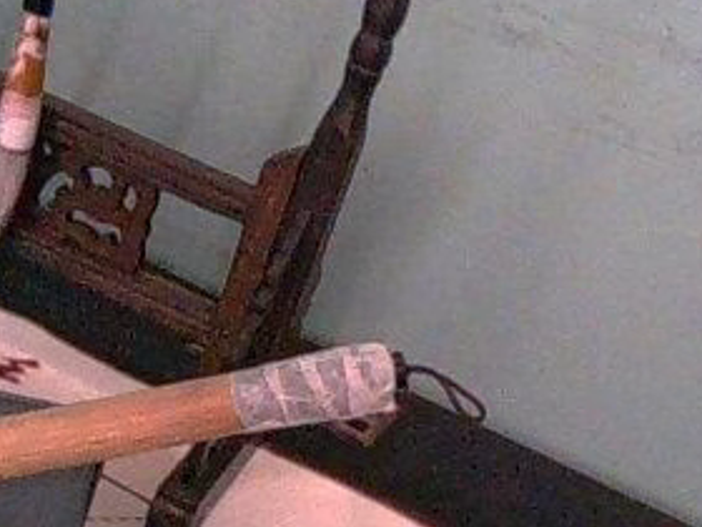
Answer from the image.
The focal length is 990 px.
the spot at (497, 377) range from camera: 44.0 cm
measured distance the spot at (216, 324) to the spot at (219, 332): 0.4 cm
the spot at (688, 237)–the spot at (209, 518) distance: 21.3 cm
